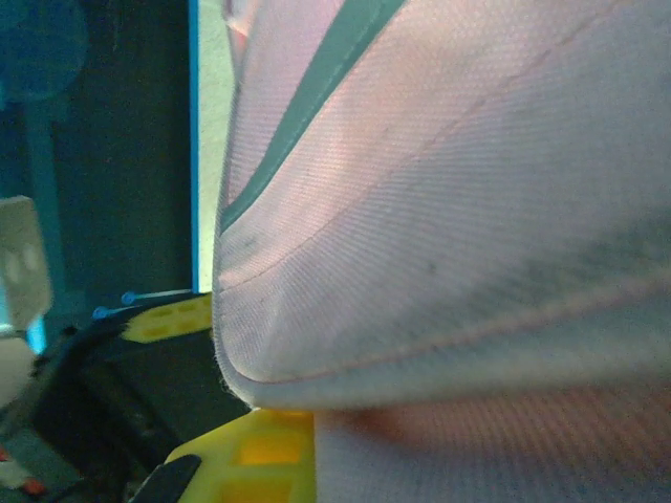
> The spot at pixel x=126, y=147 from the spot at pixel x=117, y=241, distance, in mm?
137 millimeters
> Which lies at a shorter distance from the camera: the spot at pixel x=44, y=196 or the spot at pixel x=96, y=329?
That's the spot at pixel x=96, y=329.
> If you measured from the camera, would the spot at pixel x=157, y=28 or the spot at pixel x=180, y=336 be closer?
The spot at pixel x=180, y=336, it seems.
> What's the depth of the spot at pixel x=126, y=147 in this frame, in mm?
Approximately 576 millimeters.
